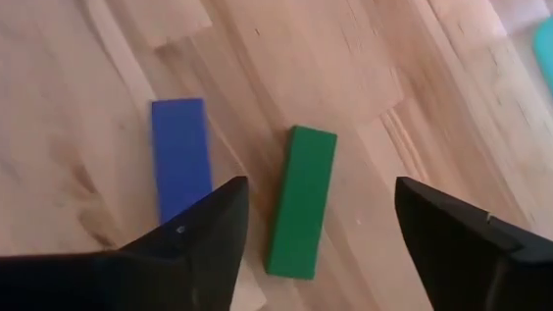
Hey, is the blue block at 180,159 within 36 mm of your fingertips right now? No
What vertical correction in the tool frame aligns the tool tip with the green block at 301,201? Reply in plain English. Go 31 mm down.
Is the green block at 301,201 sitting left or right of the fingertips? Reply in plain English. left
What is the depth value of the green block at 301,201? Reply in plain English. Estimated at 159 mm.
